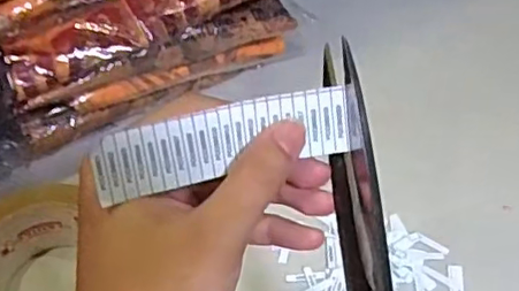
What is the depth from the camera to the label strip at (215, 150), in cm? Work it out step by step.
Edge pixels: (93, 174), (350, 115)
True span across the view ≈ 10.6 cm
Apparent span = √((350 − 93)² + (174 − 115)²) = 264 px
Focal length ≈ 650 px
Distance from the camera = focal length × true span / apparent span = 650 × 10.6 / 264 = 26.1 cm
